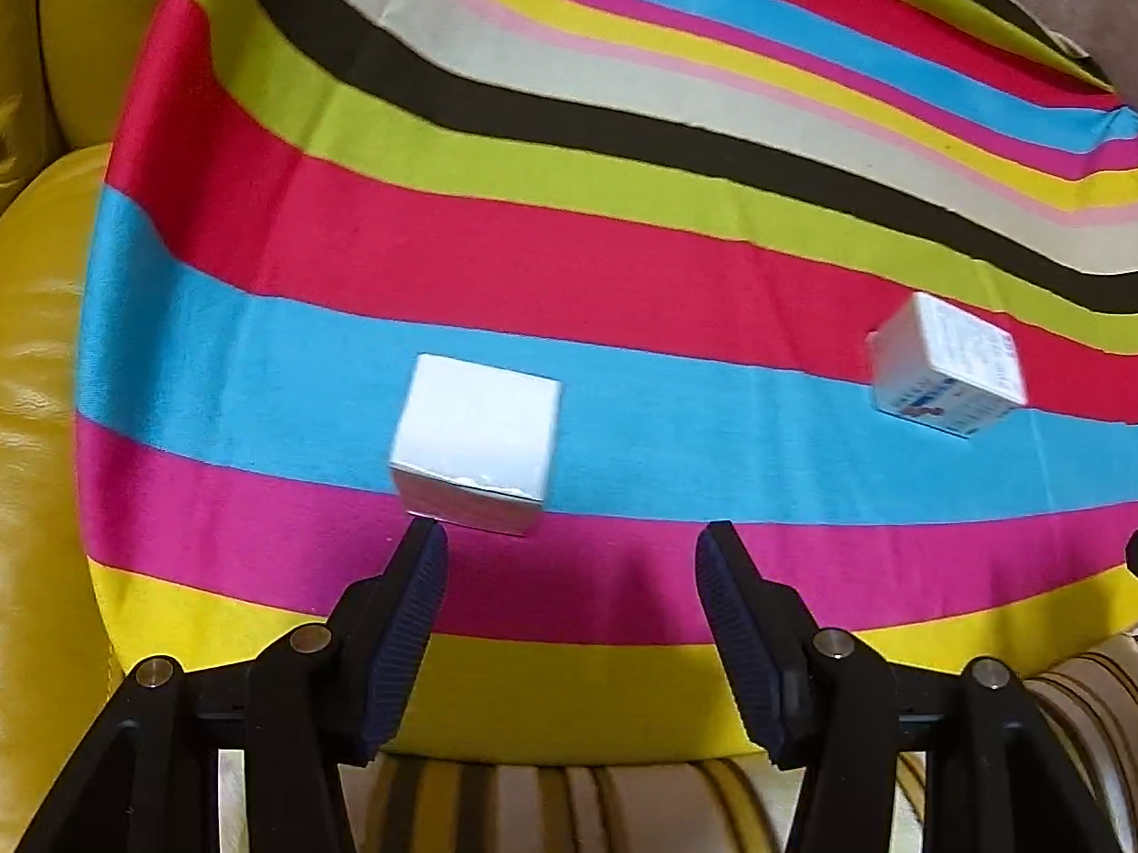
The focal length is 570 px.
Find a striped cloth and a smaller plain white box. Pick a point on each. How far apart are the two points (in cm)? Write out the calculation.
Striped cloth: at (596, 101), depth: about 27.5 cm
Smaller plain white box: at (474, 436), depth: about 13.7 cm
Difference in the image plane: about 16.7 cm
Depth difference = 27.5 - 13.7 = 13.8 cm
Total distance = sqrt(difference in the image plane^2 + depth difference^2) = sqrt(16.7^2 + 13.8^2) = 21.7 cm
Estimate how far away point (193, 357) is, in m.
0.161
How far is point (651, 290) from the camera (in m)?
0.223
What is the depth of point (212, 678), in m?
0.068
